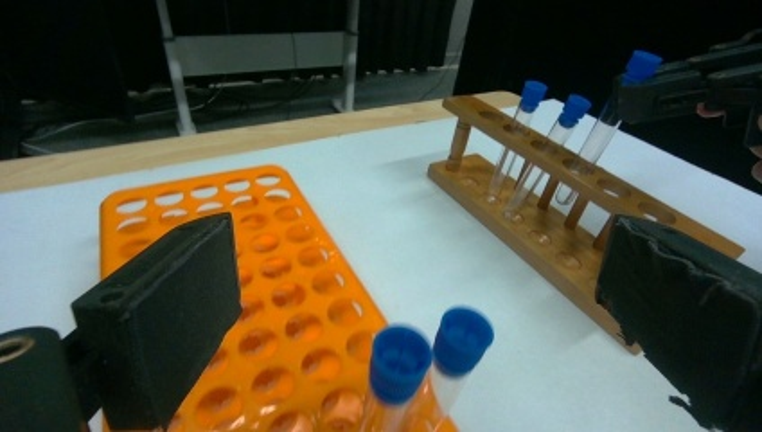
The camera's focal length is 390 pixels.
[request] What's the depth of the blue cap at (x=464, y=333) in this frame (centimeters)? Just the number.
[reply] 11.8
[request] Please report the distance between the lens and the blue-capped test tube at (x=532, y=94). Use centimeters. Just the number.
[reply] 29.0
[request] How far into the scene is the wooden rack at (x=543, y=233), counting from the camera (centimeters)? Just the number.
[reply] 33.2
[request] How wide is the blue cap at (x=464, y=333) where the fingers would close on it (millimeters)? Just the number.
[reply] 14
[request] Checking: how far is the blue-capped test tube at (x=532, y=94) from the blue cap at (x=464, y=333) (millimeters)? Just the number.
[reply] 230
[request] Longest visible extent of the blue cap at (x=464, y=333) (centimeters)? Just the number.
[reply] 2.1
